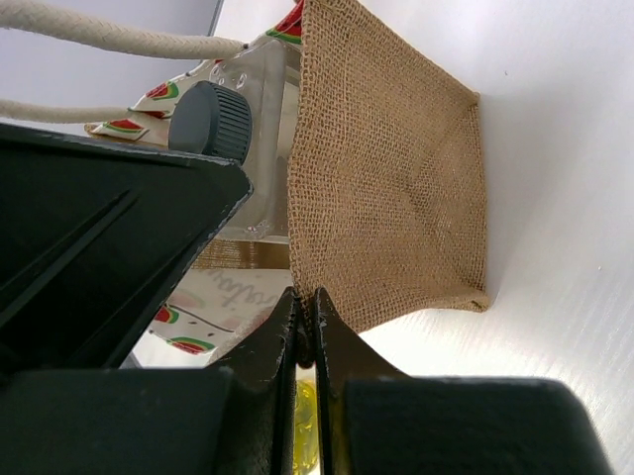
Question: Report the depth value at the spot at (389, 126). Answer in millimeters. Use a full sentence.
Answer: The estimated depth of the spot at (389, 126) from the camera is 178 mm.

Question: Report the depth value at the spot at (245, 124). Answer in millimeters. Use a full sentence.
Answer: The estimated depth of the spot at (245, 124) from the camera is 131 mm.

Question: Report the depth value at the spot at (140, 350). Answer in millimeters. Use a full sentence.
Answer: The estimated depth of the spot at (140, 350) from the camera is 526 mm.

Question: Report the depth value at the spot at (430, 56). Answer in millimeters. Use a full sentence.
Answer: The estimated depth of the spot at (430, 56) from the camera is 275 mm.

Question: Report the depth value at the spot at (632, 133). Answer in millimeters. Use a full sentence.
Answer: The estimated depth of the spot at (632, 133) from the camera is 197 mm.

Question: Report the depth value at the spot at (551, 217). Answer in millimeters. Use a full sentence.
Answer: The estimated depth of the spot at (551, 217) from the camera is 218 mm.

